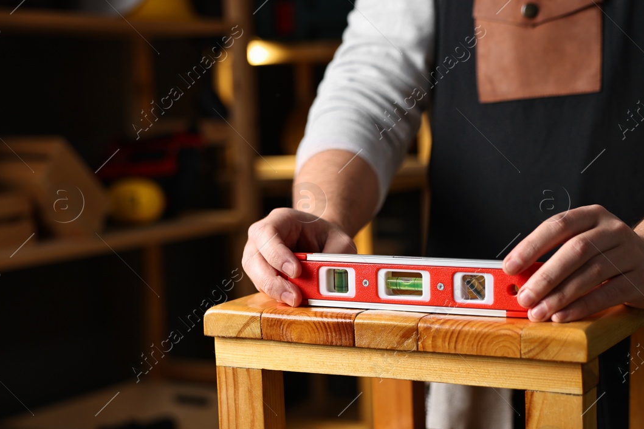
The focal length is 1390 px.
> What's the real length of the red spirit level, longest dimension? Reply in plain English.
Physically, the red spirit level is about 196 mm in length.
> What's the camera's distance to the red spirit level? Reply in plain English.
The estimated depth of the red spirit level from the camera is 1188 mm.
